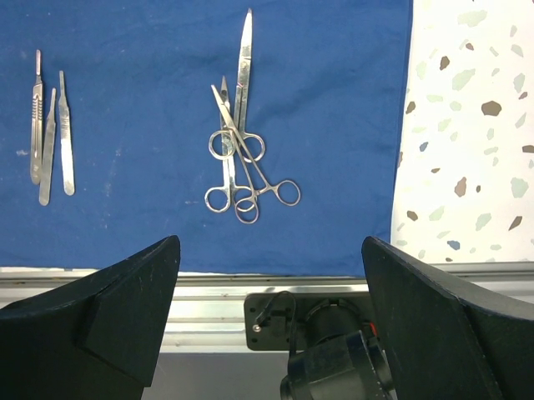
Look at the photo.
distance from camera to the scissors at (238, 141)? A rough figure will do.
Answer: Around 33 centimeters
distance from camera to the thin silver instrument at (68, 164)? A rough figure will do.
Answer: Around 34 centimeters
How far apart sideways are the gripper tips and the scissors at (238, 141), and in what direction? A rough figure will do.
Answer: Left 3 centimeters
